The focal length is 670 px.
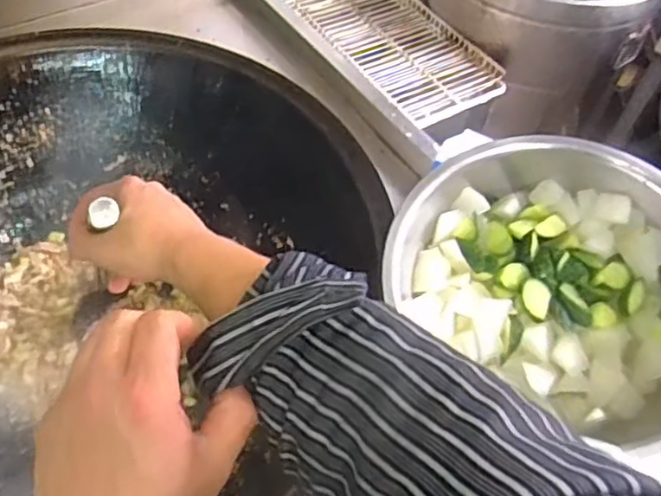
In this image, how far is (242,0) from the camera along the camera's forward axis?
1241 millimetres

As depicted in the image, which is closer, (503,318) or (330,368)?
(330,368)

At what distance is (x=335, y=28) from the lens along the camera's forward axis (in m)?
1.450

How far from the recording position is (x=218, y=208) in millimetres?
1105

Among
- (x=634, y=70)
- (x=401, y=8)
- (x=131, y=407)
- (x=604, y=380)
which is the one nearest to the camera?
(x=131, y=407)

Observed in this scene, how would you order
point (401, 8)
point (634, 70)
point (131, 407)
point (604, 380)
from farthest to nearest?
point (634, 70) → point (401, 8) → point (604, 380) → point (131, 407)

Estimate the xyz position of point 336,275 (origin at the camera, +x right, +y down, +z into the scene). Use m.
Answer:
(0.002, 0.013, 0.399)

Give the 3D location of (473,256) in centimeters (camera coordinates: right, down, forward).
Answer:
(17.5, 0.3, 84.0)

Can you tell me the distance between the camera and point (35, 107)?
104.5 cm

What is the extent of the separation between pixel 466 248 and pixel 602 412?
0.243 meters

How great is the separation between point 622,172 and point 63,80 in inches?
33.22

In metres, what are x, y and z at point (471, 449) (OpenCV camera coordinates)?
(0.057, 0.080, 0.295)

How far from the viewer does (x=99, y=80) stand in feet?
3.472

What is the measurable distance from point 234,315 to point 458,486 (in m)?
0.157

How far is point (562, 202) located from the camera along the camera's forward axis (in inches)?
33.76

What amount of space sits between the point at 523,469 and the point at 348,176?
2.262 ft

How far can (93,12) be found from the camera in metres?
1.142

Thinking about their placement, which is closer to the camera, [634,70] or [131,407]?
[131,407]

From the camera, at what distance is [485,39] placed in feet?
4.663

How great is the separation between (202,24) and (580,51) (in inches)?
32.66

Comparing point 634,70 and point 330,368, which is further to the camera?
point 634,70

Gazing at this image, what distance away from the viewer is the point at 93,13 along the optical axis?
1143 millimetres

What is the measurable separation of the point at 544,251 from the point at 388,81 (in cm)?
64.8
